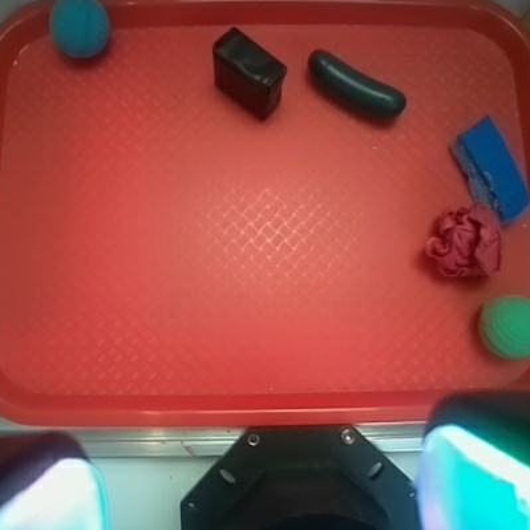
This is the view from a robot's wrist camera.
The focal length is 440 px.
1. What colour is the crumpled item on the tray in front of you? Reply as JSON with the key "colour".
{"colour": "red"}
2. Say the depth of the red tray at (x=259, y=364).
about 29.6 cm
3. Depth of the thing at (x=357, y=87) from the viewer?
about 29.9 cm
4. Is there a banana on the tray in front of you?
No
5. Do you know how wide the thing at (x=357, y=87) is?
about 2.4 cm
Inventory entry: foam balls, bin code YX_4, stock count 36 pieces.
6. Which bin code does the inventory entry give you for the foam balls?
YX_4
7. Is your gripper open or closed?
Open
